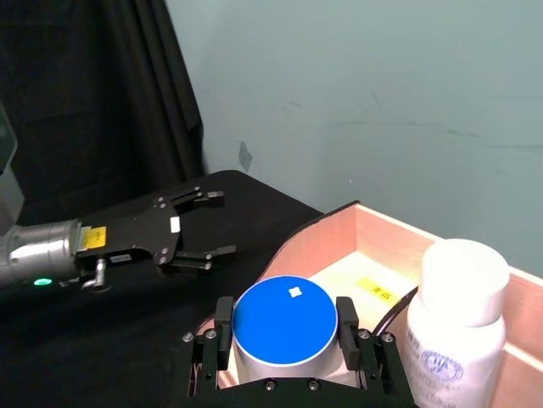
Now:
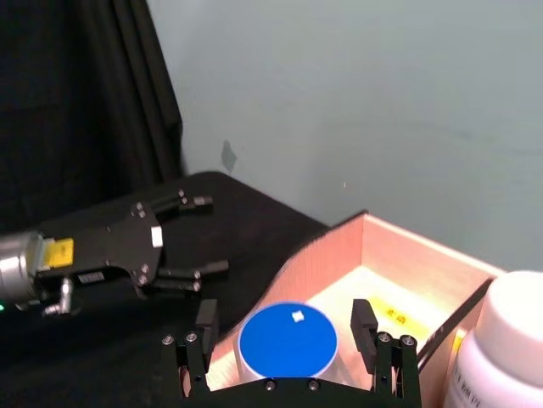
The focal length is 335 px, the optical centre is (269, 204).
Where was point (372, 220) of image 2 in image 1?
[364, 209]
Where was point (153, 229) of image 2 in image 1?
[172, 218]
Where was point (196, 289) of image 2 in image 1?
[207, 268]
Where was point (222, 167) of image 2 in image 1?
[240, 166]
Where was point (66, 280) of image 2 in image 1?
[100, 259]
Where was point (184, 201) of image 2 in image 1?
[199, 194]
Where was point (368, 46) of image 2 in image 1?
[366, 51]
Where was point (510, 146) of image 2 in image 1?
[493, 141]
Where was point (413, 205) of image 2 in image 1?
[411, 197]
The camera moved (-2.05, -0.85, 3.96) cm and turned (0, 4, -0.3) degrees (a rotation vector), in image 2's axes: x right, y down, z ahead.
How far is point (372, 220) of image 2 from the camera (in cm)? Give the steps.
Match in image 1: (364, 209)
Lens distortion: small
Corrected for the turn = (364, 209) rotated by (0, -4, 0.3) degrees = (339, 209)
Parallax in x = 339 - 372 = -33 px
Pixels from centre = 339 - 269 = 70 px
Depth = (focal length * move right - pixels from centre * move ahead) / parallax = (335 * (-2.05) - 70 * 3.96) / (-33) = (-686.75 - 277.2) / (-33) = -963.95 / (-33) = 29.2 cm
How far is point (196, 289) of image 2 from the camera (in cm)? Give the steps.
Match in image 1: (207, 268)
Lens distortion: small
Corrected for the turn = (207, 268) rotated by (0, -4, 0.3) degrees = (182, 269)
Parallax in y = 269 - 289 = -20 px
Pixels from centre = 269 - 204 = 65 px
Depth = (focal length * move down - pixels from centre * move ahead) / parallax = (335 * (-0.85) - 65 * 3.96) / (-20) = (-284.75 - 257.4) / (-20) = -542.15 / (-20) = 27.1 cm
